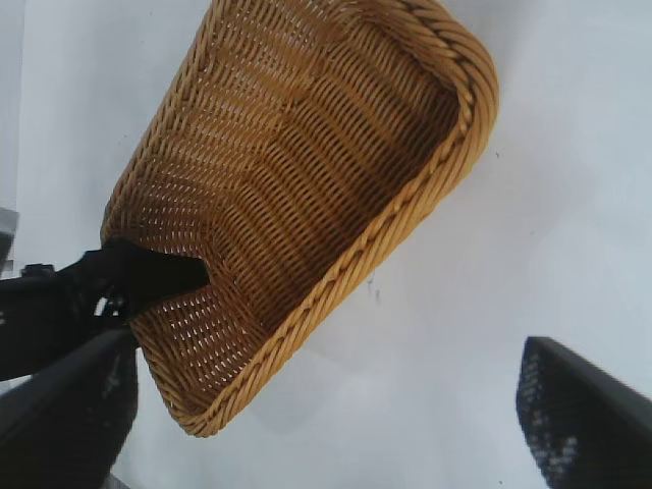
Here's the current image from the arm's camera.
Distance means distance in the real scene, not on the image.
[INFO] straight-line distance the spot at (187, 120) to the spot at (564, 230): 0.232 m
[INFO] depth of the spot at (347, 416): 0.342 m
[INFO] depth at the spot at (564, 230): 0.265 m
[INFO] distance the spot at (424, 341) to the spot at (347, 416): 0.078 m
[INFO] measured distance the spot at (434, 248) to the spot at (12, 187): 0.562 m
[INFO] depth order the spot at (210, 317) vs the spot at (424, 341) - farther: The spot at (210, 317)
